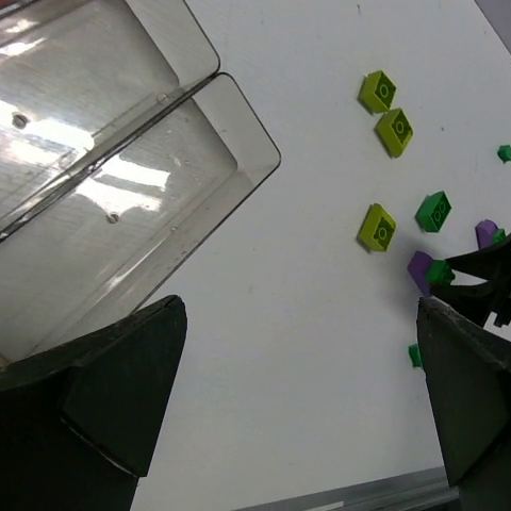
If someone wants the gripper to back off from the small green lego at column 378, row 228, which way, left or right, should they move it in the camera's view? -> left
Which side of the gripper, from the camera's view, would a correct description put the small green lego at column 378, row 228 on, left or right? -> right
